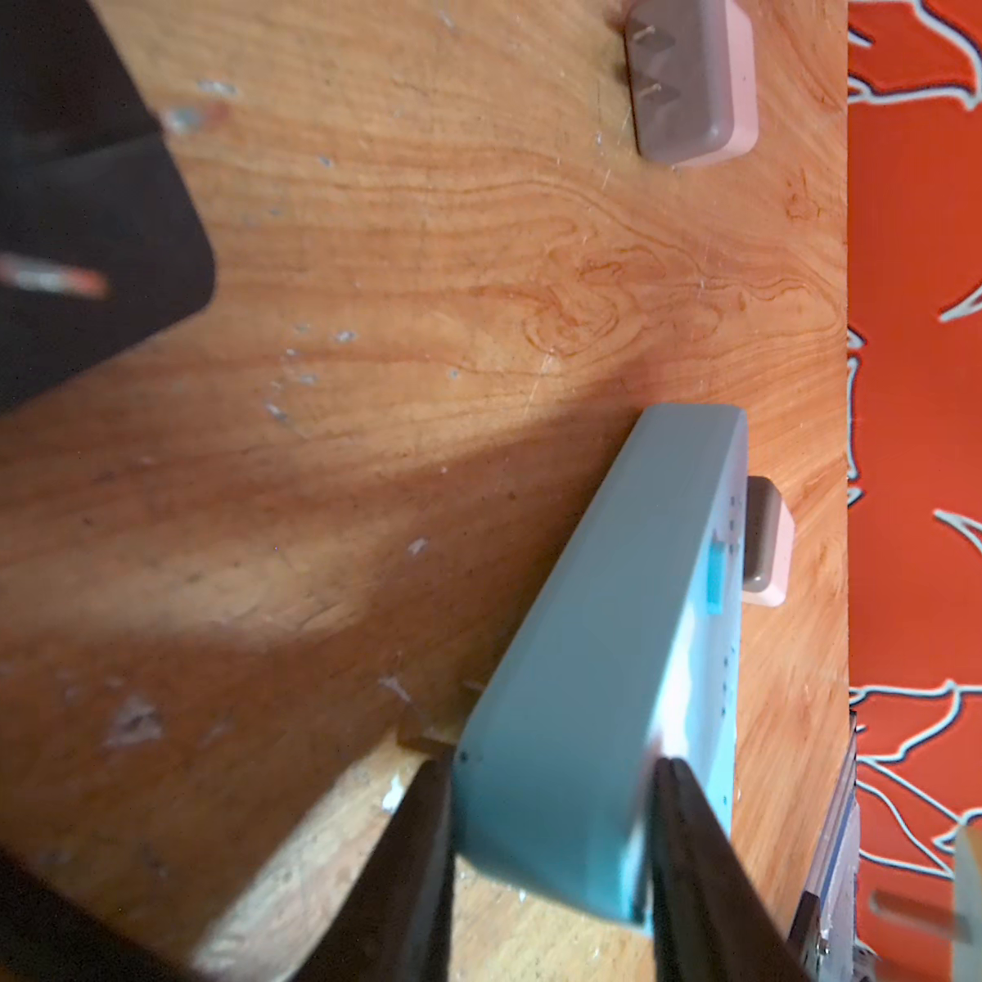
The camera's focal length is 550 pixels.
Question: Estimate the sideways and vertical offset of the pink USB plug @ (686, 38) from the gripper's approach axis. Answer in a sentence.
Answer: It's 1.5 inches to the right and 4.7 inches up.

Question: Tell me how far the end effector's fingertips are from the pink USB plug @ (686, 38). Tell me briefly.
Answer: Approximately 6.7 inches.

